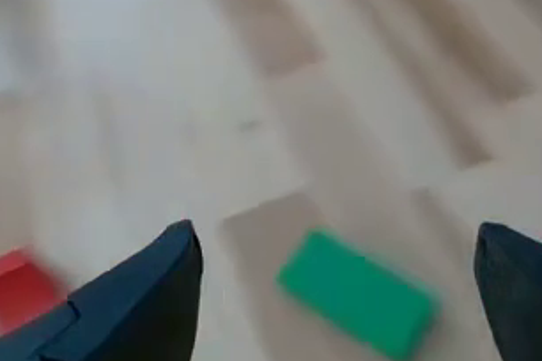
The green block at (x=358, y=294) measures 3.0 centimetres across.
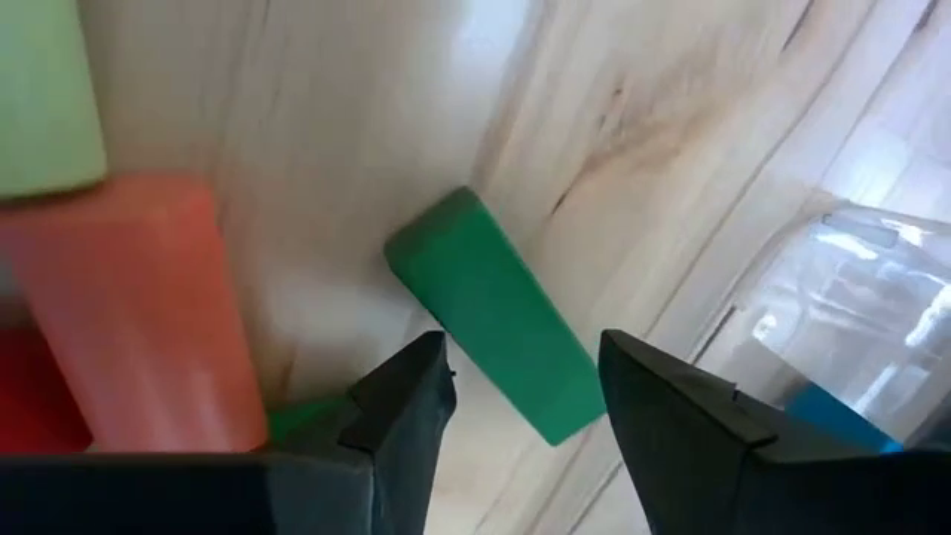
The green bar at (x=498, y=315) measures 2.2 centimetres across.
